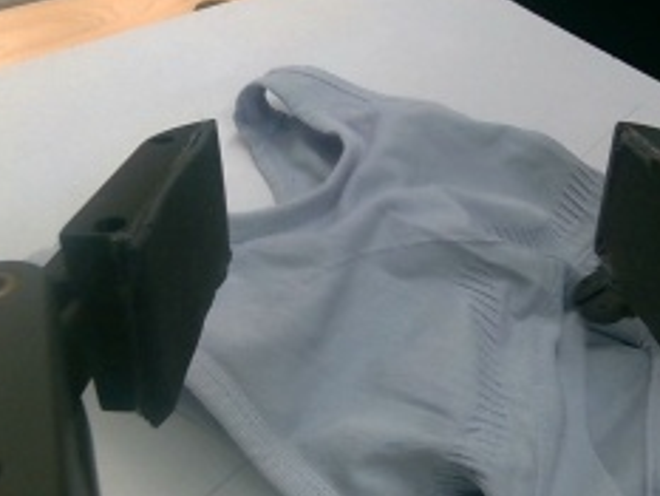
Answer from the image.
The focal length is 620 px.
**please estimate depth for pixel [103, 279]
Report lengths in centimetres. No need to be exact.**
8 centimetres or so.

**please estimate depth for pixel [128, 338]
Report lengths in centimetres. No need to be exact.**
8 centimetres or so.

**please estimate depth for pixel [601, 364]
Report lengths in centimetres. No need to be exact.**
30 centimetres or so.

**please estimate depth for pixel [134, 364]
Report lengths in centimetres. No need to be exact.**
9 centimetres or so.

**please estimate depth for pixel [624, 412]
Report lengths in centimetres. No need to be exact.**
28 centimetres or so.

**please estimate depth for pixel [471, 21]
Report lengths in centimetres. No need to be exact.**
56 centimetres or so.

